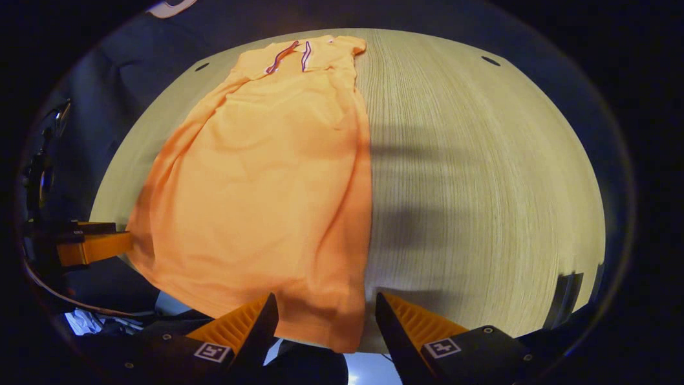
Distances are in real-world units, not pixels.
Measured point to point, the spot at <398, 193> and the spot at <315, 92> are 17.4 centimeters apart.
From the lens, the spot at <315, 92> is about 23.1 centimeters away.
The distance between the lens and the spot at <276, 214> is 16.7 centimeters.
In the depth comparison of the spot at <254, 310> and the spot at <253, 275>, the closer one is the spot at <254, 310>.
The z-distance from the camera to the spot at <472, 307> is 12.3 centimeters.
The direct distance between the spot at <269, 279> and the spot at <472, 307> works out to 17.4 centimeters.
